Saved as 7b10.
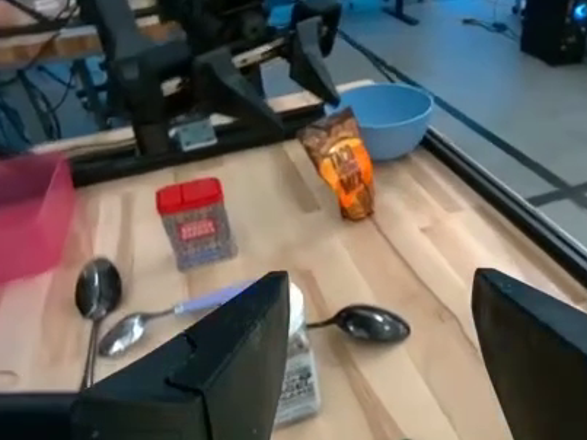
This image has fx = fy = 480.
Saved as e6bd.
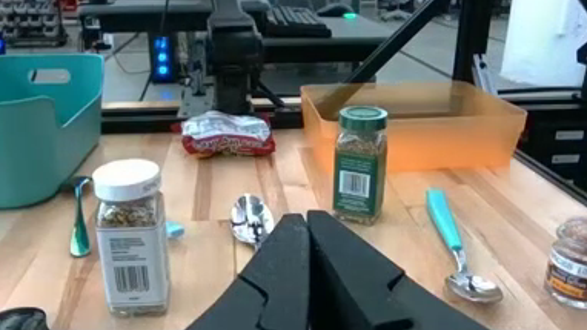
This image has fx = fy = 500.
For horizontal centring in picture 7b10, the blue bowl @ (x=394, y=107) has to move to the left.
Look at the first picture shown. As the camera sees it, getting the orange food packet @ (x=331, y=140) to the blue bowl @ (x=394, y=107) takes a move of 3.4 inches right, 3.1 inches up and 7.2 inches forward.
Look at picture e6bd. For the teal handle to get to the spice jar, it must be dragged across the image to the left.
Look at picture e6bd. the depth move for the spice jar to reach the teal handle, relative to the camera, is farther
